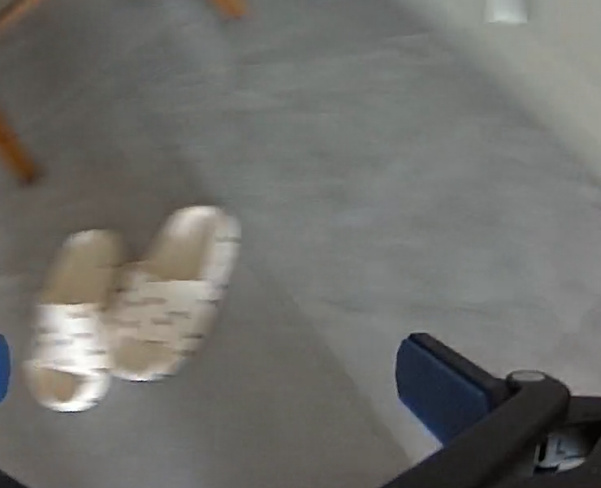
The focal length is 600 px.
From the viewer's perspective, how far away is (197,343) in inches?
16.47

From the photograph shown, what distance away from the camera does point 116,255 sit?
0.46 meters

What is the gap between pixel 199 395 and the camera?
0.40 meters

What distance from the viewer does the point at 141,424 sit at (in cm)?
39.6
